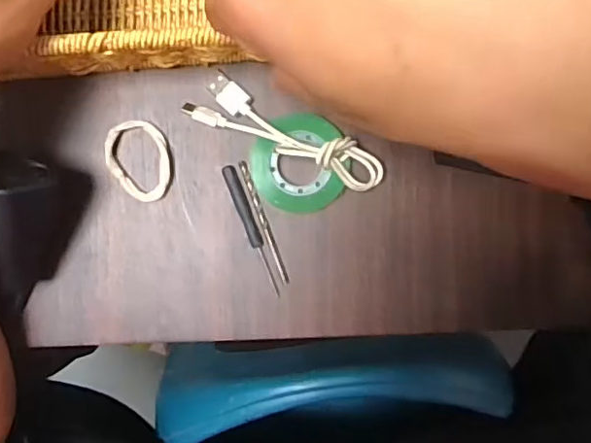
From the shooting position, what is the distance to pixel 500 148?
5.83 inches

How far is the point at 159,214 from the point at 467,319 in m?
0.186

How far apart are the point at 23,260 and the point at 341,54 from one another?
0.208m

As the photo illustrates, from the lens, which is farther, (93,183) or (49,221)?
(93,183)

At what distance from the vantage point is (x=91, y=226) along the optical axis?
0.314 meters

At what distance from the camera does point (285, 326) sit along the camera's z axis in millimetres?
322

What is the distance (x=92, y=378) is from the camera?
670 millimetres

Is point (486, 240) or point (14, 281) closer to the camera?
point (14, 281)

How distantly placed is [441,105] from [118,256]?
0.730 ft

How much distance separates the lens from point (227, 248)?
0.317 m

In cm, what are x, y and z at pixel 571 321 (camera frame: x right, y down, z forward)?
(15.9, 5.8, 33.1)

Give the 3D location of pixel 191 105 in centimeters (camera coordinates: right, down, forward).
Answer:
(-5.9, -6.5, 31.0)

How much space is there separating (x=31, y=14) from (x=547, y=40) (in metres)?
0.200

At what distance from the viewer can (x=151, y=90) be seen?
0.309 metres

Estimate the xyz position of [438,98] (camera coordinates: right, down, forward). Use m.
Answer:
(0.037, -0.032, 0.147)

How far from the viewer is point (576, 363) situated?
48.3 centimetres

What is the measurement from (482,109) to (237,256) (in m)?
0.198

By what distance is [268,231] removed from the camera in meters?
0.316

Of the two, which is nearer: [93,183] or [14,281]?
[14,281]

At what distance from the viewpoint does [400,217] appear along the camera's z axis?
320 mm
